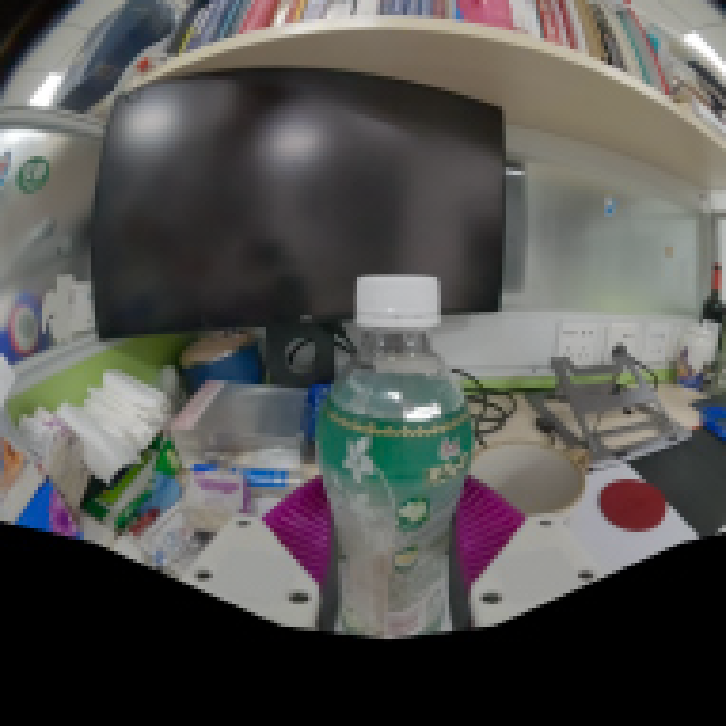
Query: From the camera, how far is point column 229, row 484?
Result: Approximately 0.283m
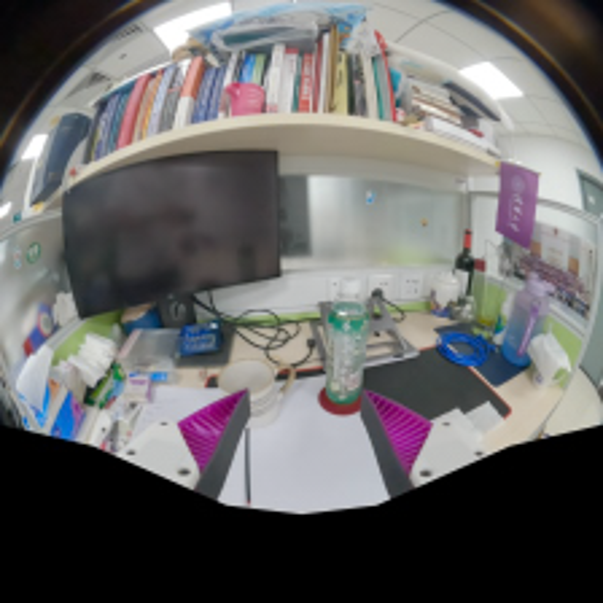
Query: From the camera, how far is point column 184, row 394?
Result: Approximately 0.395m
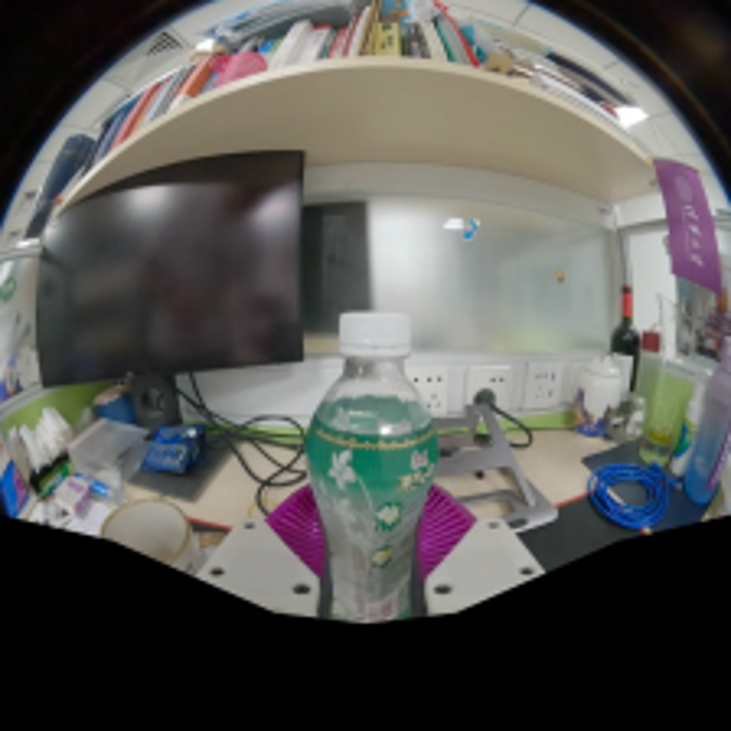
Query: From the camera, how far is point column 177, row 438?
Result: Approximately 0.350m
